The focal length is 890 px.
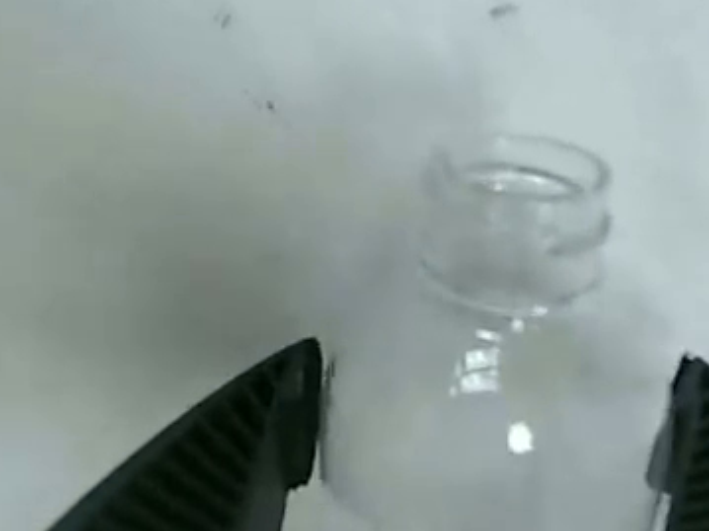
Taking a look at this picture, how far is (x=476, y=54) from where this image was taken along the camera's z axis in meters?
0.12

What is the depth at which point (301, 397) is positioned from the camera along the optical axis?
0.403ft

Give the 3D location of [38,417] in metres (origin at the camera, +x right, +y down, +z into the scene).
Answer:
(-0.050, 0.024, 0.145)

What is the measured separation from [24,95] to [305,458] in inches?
2.50

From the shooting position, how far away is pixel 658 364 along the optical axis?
12.9cm

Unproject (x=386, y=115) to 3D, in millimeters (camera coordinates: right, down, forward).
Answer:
(4, -20, 120)

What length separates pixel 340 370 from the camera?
134mm

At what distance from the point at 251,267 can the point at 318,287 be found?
0.01m

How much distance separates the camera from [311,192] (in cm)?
12.5

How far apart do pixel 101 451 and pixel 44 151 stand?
5.0 centimetres

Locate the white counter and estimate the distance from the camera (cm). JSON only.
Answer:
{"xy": [46, 105], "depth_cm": 12.5}

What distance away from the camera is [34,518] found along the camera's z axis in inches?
6.04

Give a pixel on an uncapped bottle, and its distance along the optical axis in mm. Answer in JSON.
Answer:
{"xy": [518, 231], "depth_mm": 123}

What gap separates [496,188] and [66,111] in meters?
0.06

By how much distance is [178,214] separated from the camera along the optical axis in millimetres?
129

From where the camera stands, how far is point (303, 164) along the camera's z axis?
4.88 inches
